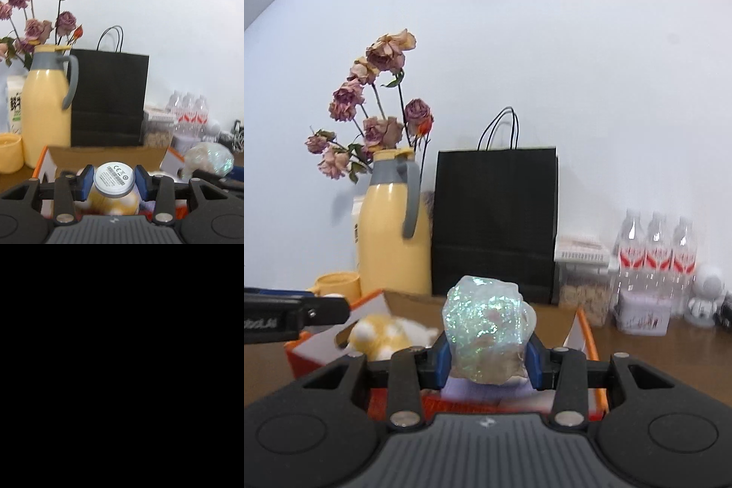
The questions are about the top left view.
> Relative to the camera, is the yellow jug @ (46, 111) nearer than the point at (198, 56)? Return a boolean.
True
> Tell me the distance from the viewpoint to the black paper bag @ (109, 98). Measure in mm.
530 mm.
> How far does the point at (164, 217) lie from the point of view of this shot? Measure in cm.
6.0 cm.
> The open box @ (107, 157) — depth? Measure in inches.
16.6 in.
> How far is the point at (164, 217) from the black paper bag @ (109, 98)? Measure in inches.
19.2 in.
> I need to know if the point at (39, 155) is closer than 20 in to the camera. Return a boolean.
True
